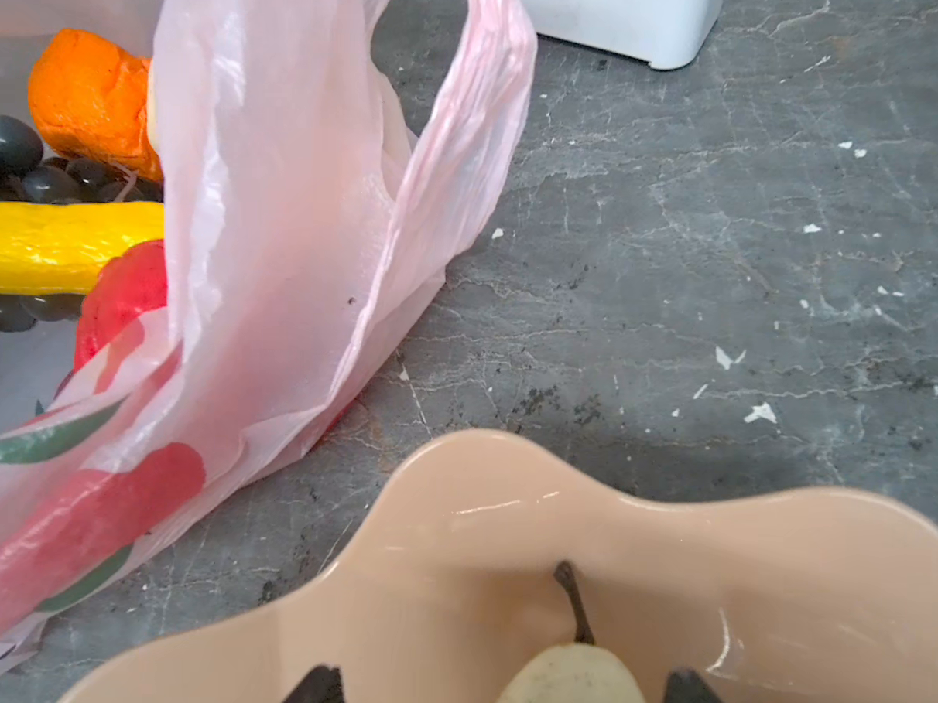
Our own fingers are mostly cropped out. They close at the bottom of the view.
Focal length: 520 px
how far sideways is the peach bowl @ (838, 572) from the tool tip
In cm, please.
Measured sideways from the fingers, the position of the peach bowl @ (838, 572) is 7.6 cm to the right.
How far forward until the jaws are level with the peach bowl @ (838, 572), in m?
Counting only the direction the gripper points, the peach bowl @ (838, 572) is ahead of the jaw tips by 0.024 m.
